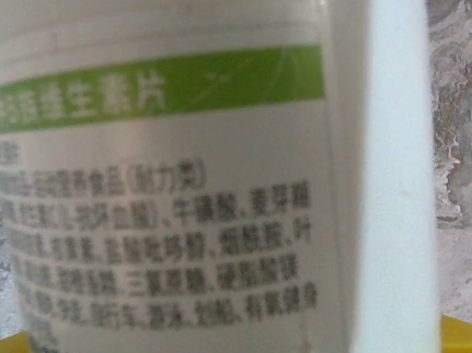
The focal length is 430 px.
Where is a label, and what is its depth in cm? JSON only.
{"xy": [163, 168], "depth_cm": 4.2}
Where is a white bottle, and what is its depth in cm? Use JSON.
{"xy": [203, 81], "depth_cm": 4.2}
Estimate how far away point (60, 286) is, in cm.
4.7
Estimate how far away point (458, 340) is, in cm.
7.1
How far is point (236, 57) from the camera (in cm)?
4.2
